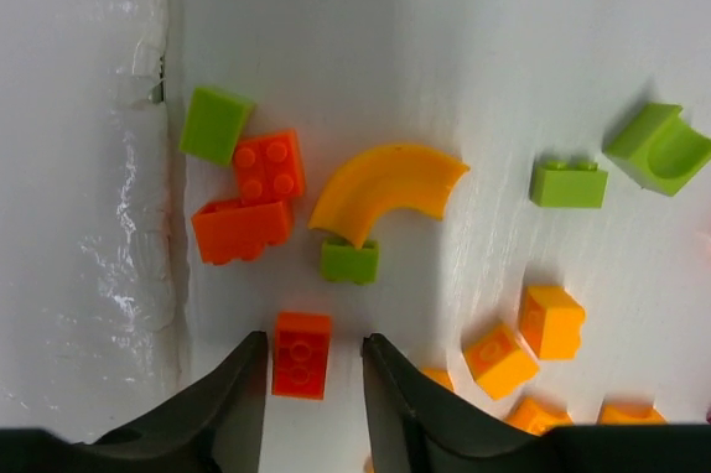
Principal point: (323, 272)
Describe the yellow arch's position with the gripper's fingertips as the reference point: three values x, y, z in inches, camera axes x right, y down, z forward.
(0.8, -1.8, -0.9)
